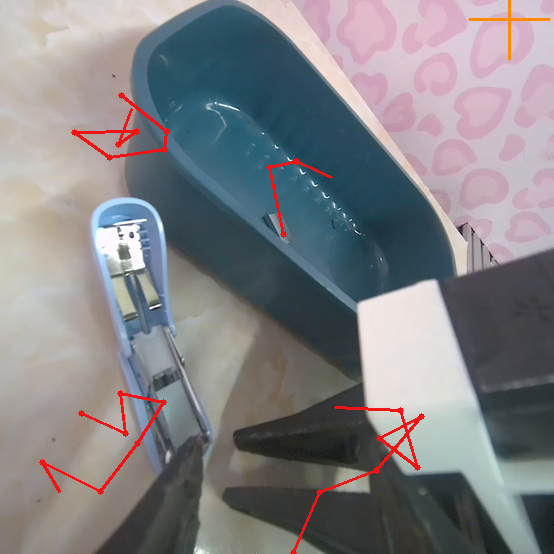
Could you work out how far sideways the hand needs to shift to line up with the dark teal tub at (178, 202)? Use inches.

left: 1.8

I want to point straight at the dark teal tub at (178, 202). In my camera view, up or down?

up

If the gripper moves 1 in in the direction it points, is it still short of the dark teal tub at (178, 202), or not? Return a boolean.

true

